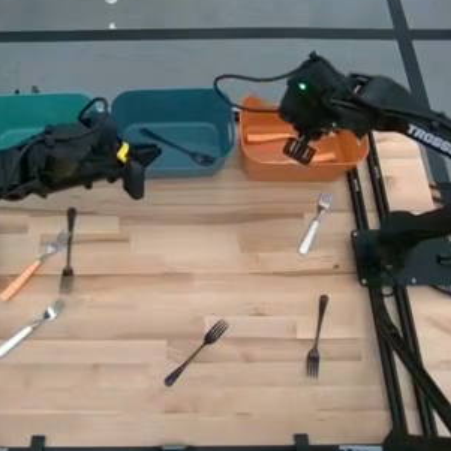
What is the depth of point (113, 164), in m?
0.770
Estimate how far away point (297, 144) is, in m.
0.884
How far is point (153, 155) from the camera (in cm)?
81.5
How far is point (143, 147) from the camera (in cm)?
83.0
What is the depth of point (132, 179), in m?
0.720
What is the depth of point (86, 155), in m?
0.750
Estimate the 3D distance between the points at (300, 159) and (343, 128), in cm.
12.3
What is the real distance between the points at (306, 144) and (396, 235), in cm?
24.2
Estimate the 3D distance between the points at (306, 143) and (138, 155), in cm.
32.4
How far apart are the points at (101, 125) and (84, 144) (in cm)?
6.0
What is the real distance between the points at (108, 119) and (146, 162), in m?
0.106
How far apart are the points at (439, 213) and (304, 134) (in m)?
0.267
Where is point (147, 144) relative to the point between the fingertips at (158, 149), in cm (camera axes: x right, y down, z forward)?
-1.8, -0.7, -0.5
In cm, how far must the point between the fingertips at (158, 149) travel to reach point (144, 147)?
2.4
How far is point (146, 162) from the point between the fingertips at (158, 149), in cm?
4.1
